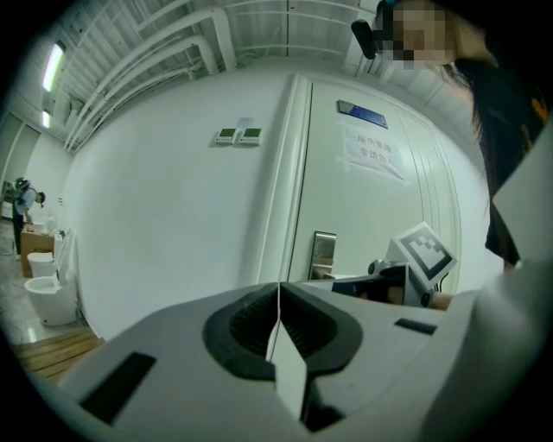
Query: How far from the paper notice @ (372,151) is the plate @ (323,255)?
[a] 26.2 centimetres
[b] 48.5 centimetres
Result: [b] 48.5 centimetres
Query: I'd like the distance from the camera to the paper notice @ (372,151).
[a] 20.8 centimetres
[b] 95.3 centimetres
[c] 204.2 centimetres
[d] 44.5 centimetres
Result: [d] 44.5 centimetres
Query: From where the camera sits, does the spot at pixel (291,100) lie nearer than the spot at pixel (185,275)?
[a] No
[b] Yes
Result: [a] No
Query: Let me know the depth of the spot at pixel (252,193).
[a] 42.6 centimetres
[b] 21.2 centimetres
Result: [a] 42.6 centimetres
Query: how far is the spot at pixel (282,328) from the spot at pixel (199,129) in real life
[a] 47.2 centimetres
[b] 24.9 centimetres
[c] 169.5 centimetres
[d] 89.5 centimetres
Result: [d] 89.5 centimetres
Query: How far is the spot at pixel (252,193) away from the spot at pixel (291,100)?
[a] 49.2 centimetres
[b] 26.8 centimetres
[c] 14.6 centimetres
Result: [a] 49.2 centimetres
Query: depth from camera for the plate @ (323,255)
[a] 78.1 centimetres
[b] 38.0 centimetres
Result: [b] 38.0 centimetres
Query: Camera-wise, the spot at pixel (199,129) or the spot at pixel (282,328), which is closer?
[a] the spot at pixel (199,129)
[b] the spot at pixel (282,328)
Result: [b] the spot at pixel (282,328)
